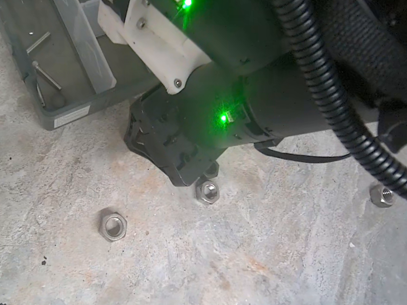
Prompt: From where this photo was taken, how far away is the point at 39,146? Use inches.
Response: 10.4 inches or so.

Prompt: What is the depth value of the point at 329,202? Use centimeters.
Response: About 41.3 centimeters from the camera.

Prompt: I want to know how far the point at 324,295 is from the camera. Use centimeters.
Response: Looks like 37.7 centimeters.

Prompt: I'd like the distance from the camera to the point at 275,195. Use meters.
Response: 0.379 meters or so.

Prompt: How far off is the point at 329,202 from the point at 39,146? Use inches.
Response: It comes to 13.0 inches.

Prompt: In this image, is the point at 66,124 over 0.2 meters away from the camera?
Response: yes

